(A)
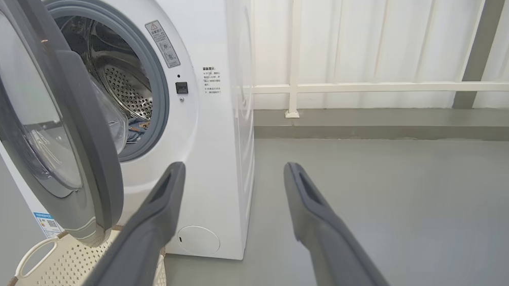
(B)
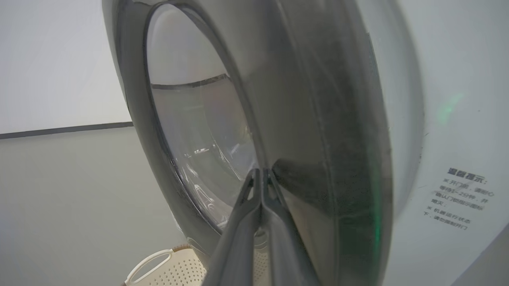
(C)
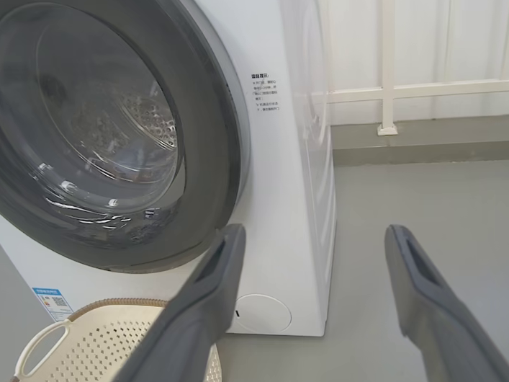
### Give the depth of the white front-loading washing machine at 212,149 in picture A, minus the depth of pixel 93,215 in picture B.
-246 millimetres

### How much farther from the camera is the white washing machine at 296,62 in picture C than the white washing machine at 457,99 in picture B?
320 millimetres

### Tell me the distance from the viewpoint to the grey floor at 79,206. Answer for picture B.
743 millimetres

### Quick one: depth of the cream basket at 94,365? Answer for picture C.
651 millimetres

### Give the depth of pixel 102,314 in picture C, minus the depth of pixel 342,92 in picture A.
-649 millimetres

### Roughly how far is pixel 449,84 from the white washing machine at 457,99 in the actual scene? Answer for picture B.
9 millimetres

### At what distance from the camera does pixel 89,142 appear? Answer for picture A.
221 millimetres

